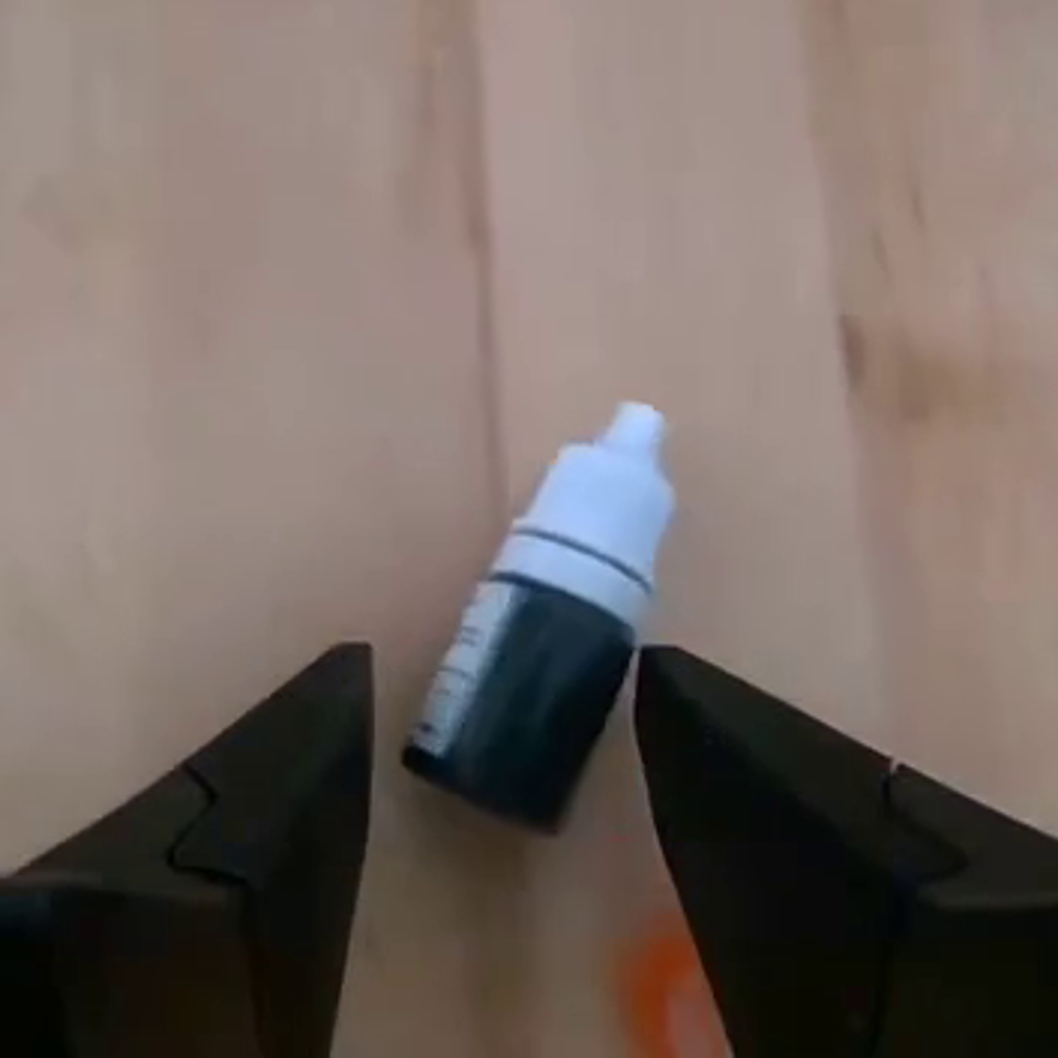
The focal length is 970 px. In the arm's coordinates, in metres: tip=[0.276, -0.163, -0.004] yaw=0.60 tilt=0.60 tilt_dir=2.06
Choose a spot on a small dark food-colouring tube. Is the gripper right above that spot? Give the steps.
Small dark food-colouring tube: pixel (540, 654)
Going straight down, the gripper lands at: (511, 696)
Offset right in the picture ≈ 0.002 m
Offset up in the picture ≈ 0.002 m
Picture right, in the arm's axes = (cos(yaw), sin(yaw)) = (cos(0.60), sin(0.60)) = (0.825, 0.565)
Picture up, in the arm's axes = (-sin(yaw), cos(yaw)) = (-0.565, 0.825)
Move = offset right × picture right + offset up × picture up = 0.002 × (0.825, 0.565) + 0.002 × (-0.565, 0.825) = (0.001, 0.003) m
Goal = tip + move = (0.276, -0.163) + (0.001, 0.003) = (0.277, -0.160) m
Length of the move = √(0.001² + 0.003²) = 0.003 m
Lined up (within 0.02 m)? 0.003 < 0.02, so yes
